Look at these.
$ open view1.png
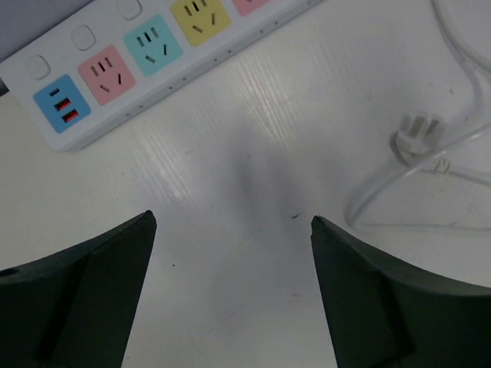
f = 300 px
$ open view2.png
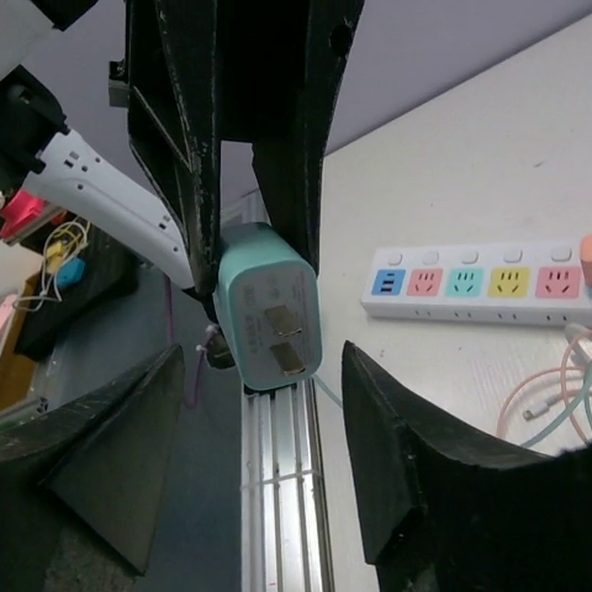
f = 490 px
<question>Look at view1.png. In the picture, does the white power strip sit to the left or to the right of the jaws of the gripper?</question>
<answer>Left</answer>
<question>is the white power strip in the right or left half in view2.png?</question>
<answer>Right</answer>
